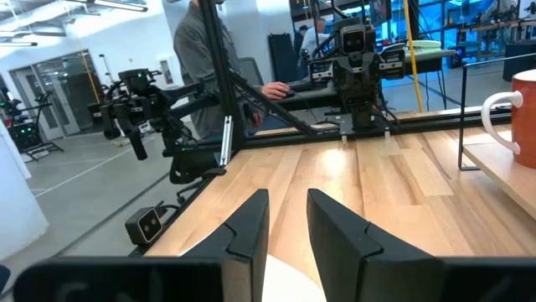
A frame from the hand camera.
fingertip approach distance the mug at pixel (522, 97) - 9.9 inches
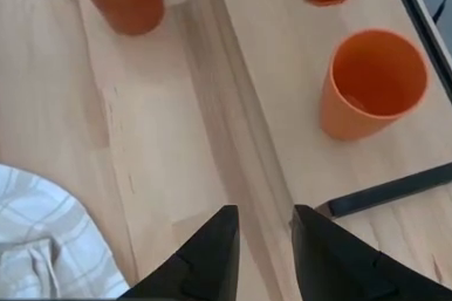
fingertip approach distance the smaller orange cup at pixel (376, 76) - 10.3 inches
